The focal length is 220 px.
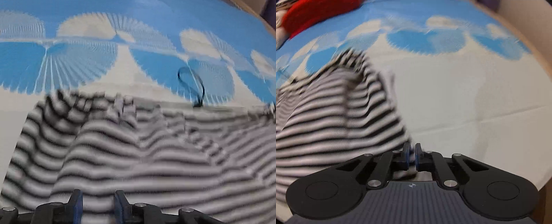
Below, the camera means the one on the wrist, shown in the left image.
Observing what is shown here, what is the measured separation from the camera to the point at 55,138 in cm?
20.2

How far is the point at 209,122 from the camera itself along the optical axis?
0.31 m

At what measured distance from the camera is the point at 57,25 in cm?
43.5

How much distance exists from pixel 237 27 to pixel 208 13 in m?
0.15

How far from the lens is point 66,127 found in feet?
0.69

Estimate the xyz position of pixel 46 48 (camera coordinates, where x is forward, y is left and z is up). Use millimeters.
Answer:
(374, 168, 128)

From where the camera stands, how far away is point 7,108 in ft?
0.87

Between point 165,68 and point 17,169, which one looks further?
point 165,68

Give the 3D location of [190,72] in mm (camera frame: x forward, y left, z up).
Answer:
(456, -115, 87)

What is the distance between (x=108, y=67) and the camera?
384 millimetres

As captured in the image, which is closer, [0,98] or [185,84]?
[0,98]

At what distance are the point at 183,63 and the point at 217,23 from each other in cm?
41.6

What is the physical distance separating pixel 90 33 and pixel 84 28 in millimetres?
23

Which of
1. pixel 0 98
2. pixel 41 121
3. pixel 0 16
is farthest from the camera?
pixel 0 16

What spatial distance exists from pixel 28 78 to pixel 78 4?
0.34 meters

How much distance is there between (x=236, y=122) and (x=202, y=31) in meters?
0.41

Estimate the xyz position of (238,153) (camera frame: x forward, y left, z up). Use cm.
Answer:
(26.5, -13.7, -5.1)

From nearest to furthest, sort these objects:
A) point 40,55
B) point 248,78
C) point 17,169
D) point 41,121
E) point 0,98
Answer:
point 17,169, point 41,121, point 0,98, point 40,55, point 248,78

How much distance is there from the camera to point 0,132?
23.8 centimetres

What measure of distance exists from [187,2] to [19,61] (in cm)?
72.8

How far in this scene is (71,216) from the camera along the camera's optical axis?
89 mm

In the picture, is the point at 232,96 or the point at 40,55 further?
the point at 232,96

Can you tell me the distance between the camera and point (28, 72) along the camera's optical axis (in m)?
0.32
